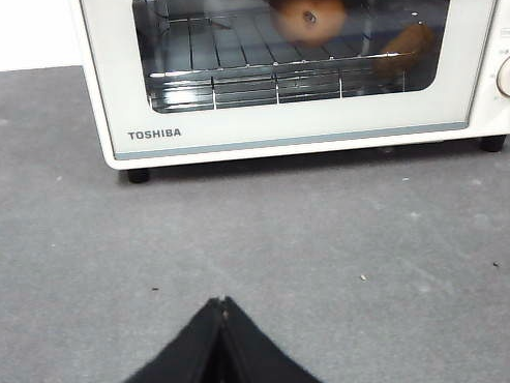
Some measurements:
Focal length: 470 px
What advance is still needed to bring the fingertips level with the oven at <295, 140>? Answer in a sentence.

The axial distance from the jaws to the oven at <295, 140> is 275 mm.

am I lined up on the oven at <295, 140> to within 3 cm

No

